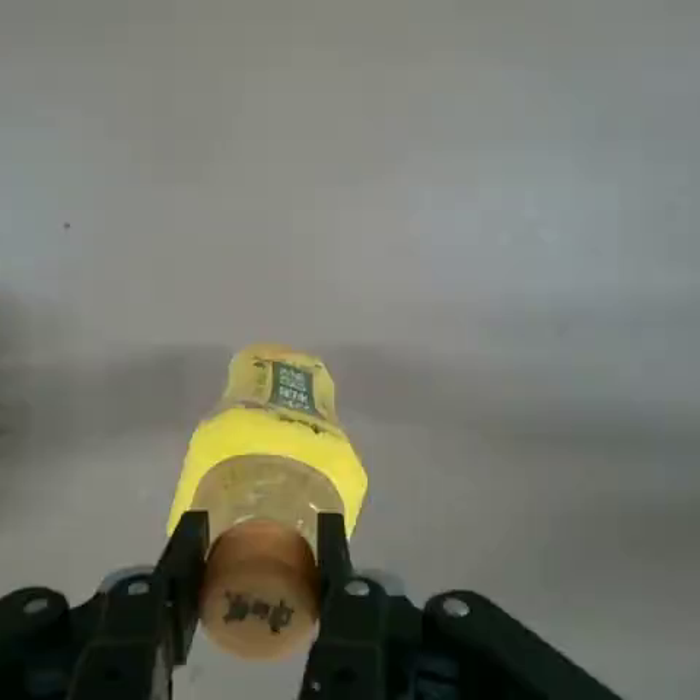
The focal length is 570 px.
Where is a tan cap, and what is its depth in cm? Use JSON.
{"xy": [260, 576], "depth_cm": 13.3}
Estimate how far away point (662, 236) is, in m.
0.478
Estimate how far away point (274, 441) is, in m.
0.183
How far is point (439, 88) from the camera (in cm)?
44.6
